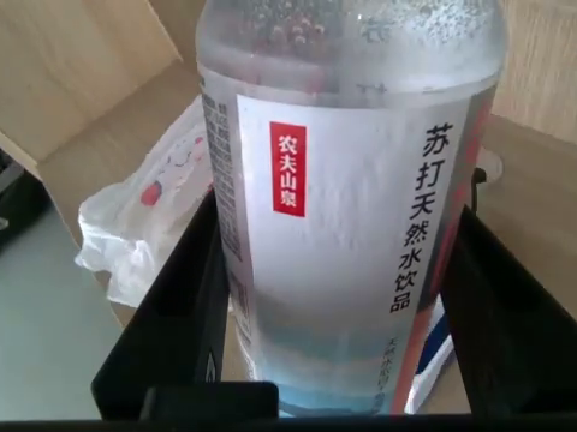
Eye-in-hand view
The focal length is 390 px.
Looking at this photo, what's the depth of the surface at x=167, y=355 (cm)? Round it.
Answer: 7
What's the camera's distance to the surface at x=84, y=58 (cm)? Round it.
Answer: 65
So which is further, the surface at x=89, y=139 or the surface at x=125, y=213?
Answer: surface at x=89, y=139
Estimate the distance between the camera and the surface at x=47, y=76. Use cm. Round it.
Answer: 63
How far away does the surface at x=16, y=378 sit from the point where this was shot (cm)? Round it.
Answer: 135
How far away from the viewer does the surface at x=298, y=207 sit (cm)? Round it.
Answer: 7
